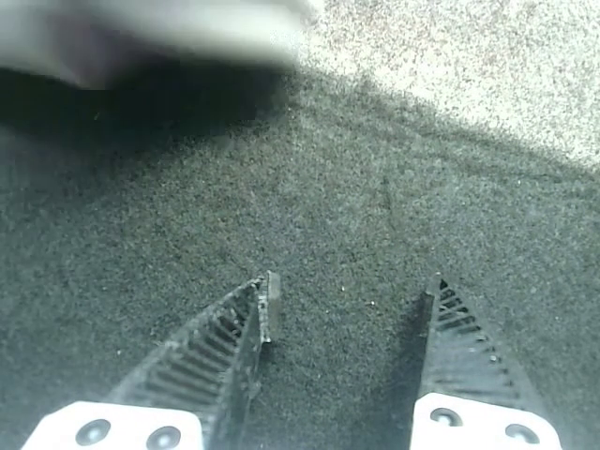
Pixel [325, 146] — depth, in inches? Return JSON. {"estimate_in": 5.7}
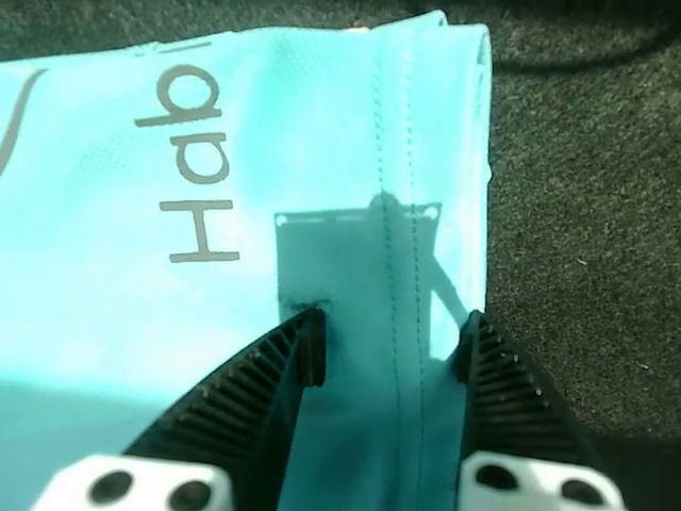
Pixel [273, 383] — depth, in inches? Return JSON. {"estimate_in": 4.1}
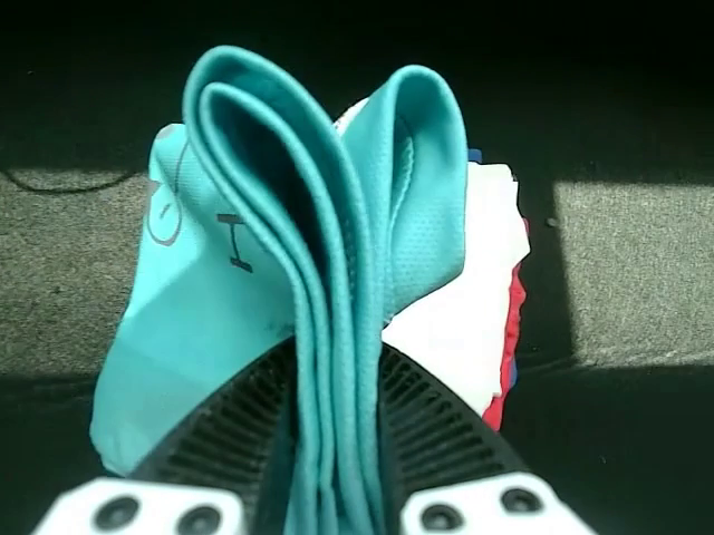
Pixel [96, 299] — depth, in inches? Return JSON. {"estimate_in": 11.3}
